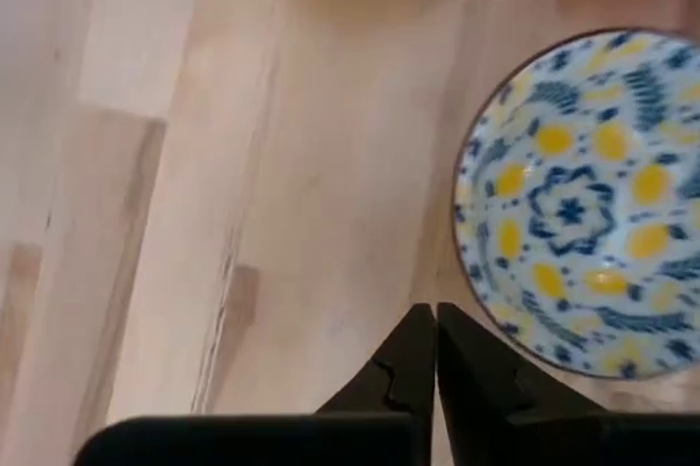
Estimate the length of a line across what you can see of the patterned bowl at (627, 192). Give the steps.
Actual size: about 12.1 cm
Edge pixels: (627, 30), (627, 377)
Size in pixels = 377 - 30 = 347 px
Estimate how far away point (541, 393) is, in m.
0.062
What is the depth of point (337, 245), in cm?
20.6
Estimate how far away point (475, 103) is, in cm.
20.6
